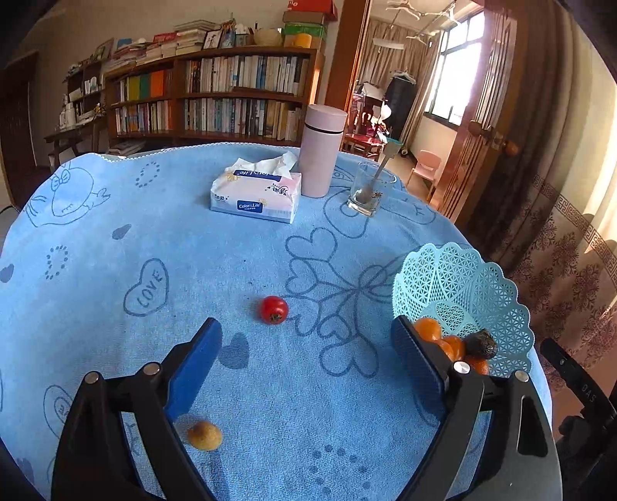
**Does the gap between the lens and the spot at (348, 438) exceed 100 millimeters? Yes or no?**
Yes.

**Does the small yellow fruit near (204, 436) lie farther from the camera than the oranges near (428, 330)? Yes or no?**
No.

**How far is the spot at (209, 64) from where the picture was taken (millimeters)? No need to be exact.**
932 millimeters.

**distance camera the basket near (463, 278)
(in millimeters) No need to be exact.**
277 millimeters.

